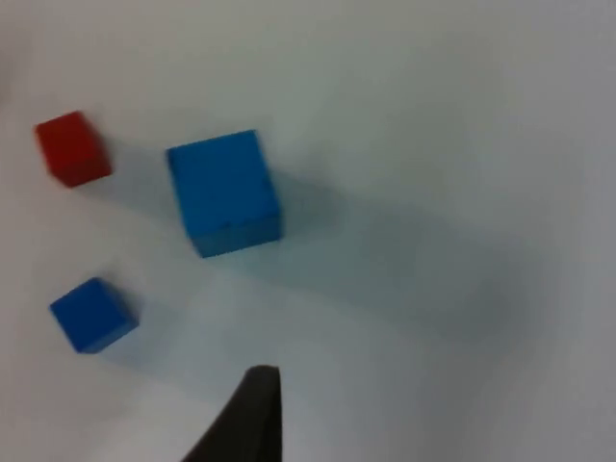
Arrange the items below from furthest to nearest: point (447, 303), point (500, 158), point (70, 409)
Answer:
1. point (500, 158)
2. point (447, 303)
3. point (70, 409)

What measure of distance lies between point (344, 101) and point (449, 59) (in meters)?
0.075

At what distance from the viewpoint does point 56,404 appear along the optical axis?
1.027ft

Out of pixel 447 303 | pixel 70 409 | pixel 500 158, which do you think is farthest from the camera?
pixel 500 158

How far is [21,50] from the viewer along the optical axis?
36.7 cm

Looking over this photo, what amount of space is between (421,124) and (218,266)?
0.502 ft

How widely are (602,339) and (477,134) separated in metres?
0.140

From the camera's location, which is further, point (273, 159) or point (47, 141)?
point (273, 159)

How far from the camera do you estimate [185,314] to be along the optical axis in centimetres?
32.9

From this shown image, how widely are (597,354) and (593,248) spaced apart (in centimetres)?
6.2

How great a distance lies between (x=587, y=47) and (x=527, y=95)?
56 mm

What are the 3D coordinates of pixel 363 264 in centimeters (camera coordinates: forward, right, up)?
(34.1, 3.3, -1.0)

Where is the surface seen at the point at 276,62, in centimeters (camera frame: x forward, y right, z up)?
(37.4, -1.9, 11.8)

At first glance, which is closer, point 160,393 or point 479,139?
point 160,393

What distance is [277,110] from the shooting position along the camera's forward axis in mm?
365

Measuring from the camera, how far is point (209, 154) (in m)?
0.299

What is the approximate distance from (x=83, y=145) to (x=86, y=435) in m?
0.155

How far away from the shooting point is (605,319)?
13.32 inches

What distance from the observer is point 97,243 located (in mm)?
337

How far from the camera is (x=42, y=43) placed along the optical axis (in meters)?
0.369

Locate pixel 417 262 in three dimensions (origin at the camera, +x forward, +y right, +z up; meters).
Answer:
(0.343, 0.064, -0.009)

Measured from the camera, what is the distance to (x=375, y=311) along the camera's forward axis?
334mm

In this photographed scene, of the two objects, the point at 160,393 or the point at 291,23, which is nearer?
the point at 160,393
